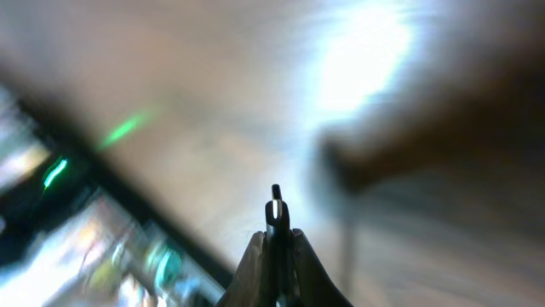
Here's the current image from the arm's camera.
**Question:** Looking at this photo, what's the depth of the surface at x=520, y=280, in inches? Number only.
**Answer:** 2.6

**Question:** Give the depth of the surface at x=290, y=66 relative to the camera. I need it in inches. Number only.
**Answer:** 2.6

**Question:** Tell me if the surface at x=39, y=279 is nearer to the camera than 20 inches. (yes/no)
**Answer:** Yes.

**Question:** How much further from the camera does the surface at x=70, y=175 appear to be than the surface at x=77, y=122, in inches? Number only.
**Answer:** 1.5

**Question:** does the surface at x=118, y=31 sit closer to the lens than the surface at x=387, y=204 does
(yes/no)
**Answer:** No.

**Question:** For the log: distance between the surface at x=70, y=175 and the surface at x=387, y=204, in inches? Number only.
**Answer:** 12.1

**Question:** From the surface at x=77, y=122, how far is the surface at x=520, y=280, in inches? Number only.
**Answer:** 11.5

